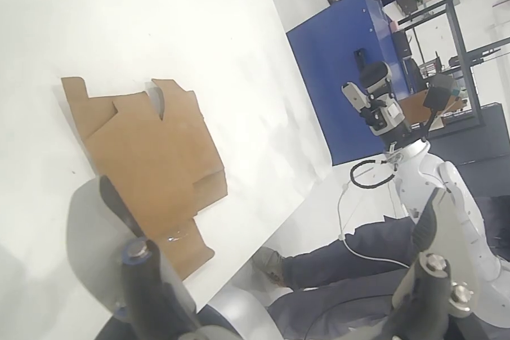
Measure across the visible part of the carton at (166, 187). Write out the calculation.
Actual size ≈ 20.9 cm
Opposite edges: (128, 95), (199, 268)
Apparent size = √((199 - 128)² + (268 - 95)²) = 187 px
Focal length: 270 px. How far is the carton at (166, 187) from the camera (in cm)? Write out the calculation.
Depth = focal length · actual size / apparent size = 270 · 20.9 / 187 = 30.2 cm
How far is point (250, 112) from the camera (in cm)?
48.2
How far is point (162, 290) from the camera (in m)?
0.071
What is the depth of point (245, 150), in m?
0.450
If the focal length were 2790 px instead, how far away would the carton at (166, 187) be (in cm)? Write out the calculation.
Depth = focal length · actual size / apparent size = 2790 · 20.9 / 187 = 311.8 cm
